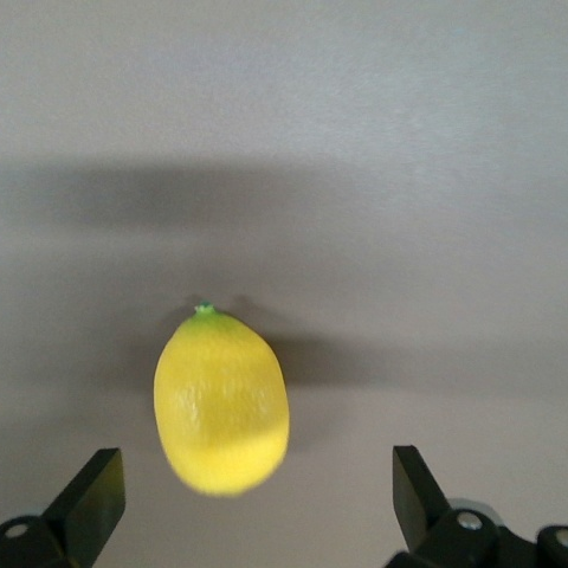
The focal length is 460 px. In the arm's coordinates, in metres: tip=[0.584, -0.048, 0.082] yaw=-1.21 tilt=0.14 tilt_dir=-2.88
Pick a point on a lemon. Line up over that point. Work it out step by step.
Lemon: pixel (221, 407)
Spot straight below the gripper: (264, 404)
Offset right in the picture ~ -0.017 m
Offset up in the picture ~ 0.002 m
Picture right, in the arm's axes = (cos(yaw), sin(yaw)) = (cos(-1.21), sin(-1.21)) = (0.353, -0.936)
Picture up, in the arm's axes = (-sin(yaw), cos(yaw)) = (0.936, 0.353)
Move = offset right * picture right + offset up * picture up = -0.017 * (0.353, -0.936) + 0.002 * (0.936, 0.353) = (-0.004, 0.017) m
Goal = tip + move = (0.584, -0.048) + (-0.004, 0.017) = (0.580, -0.031) m
Distance to move = sqrt((-0.004)**2 + 0.017**2) = 0.017 m
Lined up to begin with (within 0.02 m)? 0.017 < 0.02, so yes
